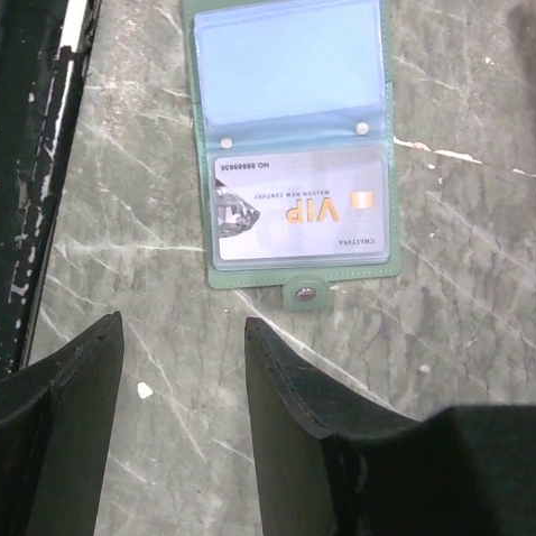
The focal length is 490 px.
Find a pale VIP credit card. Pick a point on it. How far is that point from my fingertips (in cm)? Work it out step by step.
Where the fingertips would meet: at (180, 328), depth ≈ 14.9 cm
Pale VIP credit card: at (301, 204), depth ≈ 25.6 cm
Forward = object depth - fingertip depth = 25.6 - 14.9 = 10.7 cm
Right of the fingertips ≈ 5.9 cm
Down from the fingertips ≈ -5.1 cm
Straight-line distance = √(forward² + right² + down²) = √(10.7² + 5.9² + (-5.1)²) = 13.2 cm
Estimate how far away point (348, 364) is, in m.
0.275
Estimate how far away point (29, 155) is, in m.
0.277
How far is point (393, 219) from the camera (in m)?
0.260
